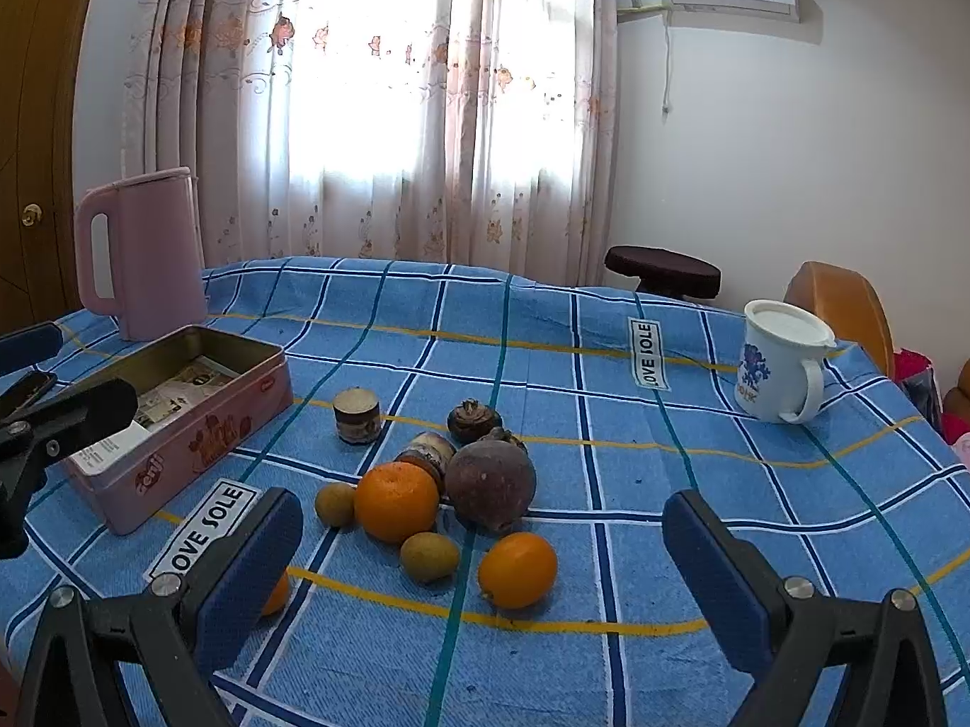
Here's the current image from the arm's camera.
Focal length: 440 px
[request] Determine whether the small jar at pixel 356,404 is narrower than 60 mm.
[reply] Yes.
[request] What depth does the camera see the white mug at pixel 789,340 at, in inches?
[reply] 12.2 in.
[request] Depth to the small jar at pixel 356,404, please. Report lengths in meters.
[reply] 0.300 m.
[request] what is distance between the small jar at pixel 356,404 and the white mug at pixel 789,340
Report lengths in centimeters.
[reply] 36.2 cm.
